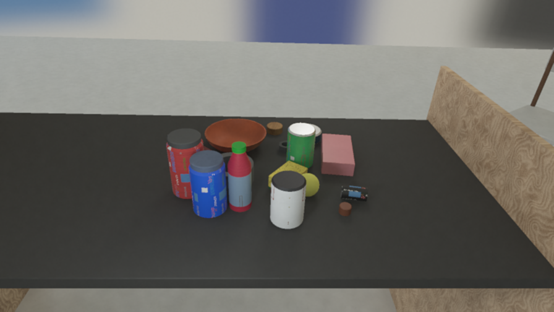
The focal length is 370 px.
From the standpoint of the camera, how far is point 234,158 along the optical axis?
78.0 cm

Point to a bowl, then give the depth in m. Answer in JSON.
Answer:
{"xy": [234, 134], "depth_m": 1.139}

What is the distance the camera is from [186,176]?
32.81 inches

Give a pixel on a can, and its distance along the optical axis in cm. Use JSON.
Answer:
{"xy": [301, 144], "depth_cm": 95.0}

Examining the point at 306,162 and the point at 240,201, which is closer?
the point at 240,201

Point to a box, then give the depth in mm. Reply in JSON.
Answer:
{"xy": [337, 155], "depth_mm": 995}

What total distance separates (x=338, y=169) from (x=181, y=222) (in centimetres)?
42.5

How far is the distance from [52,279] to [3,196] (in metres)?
0.330

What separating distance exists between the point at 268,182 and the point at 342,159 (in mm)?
215

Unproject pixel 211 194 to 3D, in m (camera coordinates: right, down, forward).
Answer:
(-0.141, 0.083, 0.780)

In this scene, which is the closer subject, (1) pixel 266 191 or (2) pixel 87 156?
(1) pixel 266 191

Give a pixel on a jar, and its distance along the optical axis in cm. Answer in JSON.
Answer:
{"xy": [208, 183], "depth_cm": 76.3}

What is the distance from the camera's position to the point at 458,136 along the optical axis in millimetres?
1090

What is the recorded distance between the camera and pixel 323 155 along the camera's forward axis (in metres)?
0.993

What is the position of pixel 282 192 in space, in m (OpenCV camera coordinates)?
(0.012, 0.074, 0.742)

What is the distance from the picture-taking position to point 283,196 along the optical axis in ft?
2.451

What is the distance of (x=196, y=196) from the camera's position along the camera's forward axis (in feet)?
2.589

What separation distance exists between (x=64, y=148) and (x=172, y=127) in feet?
1.021

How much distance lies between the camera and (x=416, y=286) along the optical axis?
70.6 cm

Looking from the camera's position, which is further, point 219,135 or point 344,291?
point 344,291

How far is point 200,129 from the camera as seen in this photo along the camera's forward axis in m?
1.178
